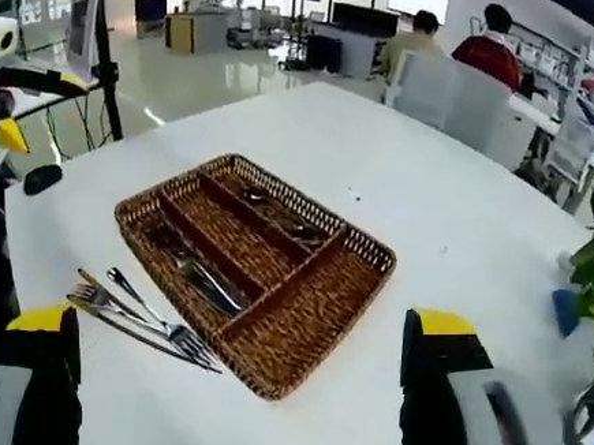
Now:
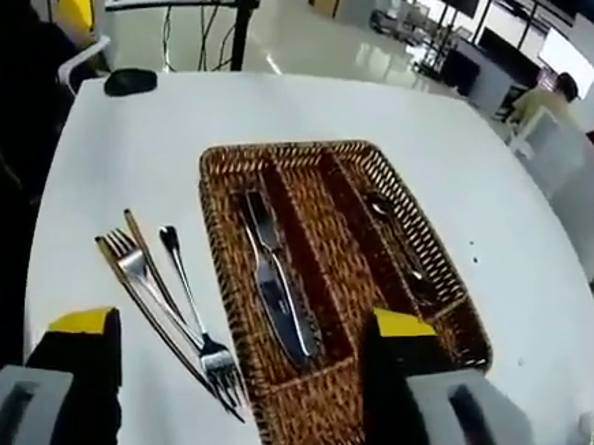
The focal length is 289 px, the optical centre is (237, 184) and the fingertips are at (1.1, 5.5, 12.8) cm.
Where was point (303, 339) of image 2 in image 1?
[232, 300]
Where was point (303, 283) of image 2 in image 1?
[217, 266]
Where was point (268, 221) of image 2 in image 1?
[178, 238]
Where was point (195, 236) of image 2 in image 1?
[132, 267]
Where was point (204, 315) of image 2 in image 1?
[159, 312]
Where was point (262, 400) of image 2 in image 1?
[222, 347]
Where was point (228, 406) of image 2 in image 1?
[205, 366]
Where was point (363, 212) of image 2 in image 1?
[244, 205]
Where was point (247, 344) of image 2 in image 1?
[195, 316]
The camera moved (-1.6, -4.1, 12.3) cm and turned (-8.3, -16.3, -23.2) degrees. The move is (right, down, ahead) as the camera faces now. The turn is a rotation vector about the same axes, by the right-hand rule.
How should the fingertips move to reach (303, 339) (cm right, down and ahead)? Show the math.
Match in image 1: (232, 300)
Lens distortion: too large to triangulate
Depth by eye ≈ 23.6 cm
Right of the camera ≈ 6.2 cm
Down from the camera ≈ 14.4 cm
From the fingertips = (right, down, depth) − fingertips = (6.2, 14.4, 23.6) − (1.1, 5.5, 12.8) = (5.1, 8.9, 10.8) cm
Between the fingers? no
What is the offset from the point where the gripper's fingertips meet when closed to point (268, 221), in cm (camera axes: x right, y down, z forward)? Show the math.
Match in image 1: (178, 238)
Lens distortion: small
With the camera's turn undone = (178, 238) rotated by (8.3, 16.3, 23.2) degrees = (252, 185)
Shift in y = 185 − 221 = -36 px
Pixels from centre = 185 − 184 = 1 px
Depth = (focal length × move down − pixels from centre × move ahead) ÷ shift = (289 × (-4.1) − 1 × 12.3) ÷ (-36) = (-1184.9 − 12.3) ÷ (-36) = -1197.2 ÷ (-36) = 33.3 cm
Right of the camera = (x − centre x) × depth ÷ focal length = (268 − 237) × 33.3 ÷ 289 = 3.6 cm
Down from the camera = (y − centre y) × depth ÷ focal length = (221 − 184) × 33.3 ÷ 289 = 4.3 cm
From the fingertips = (right, down, depth) − fingertips = (3.6, 4.3, 33.3) − (1.1, 5.5, 12.8) = (2.5, -1.2, 20.5) cm
Between the fingers? no
